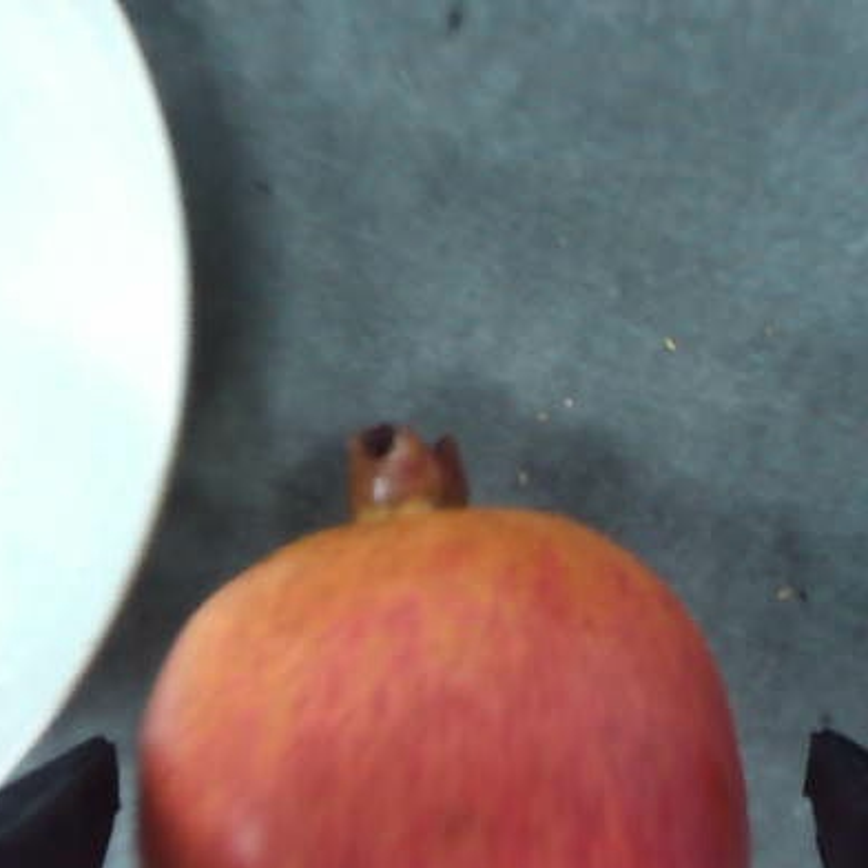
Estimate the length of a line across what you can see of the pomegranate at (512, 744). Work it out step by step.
Actual size ≈ 6.6 cm
Endpoints: (140, 744), (736, 744)
Size in pixels = 736 - 140 = 596 px
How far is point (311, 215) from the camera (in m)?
0.171
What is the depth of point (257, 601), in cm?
11.0
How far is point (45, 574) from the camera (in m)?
0.158
